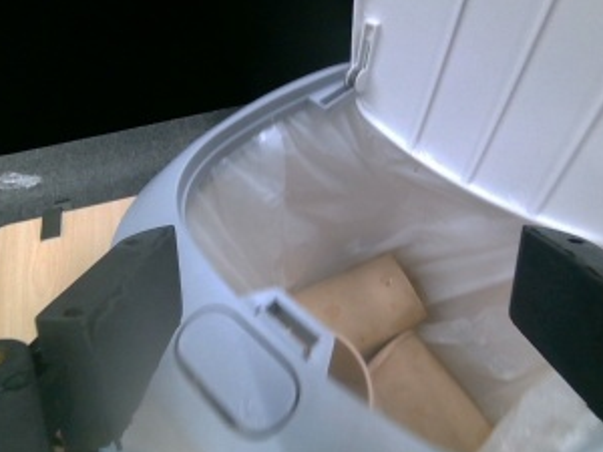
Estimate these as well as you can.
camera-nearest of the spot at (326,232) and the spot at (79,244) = the spot at (326,232)
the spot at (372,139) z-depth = 24.0 centimeters
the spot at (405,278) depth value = 30.0 centimeters
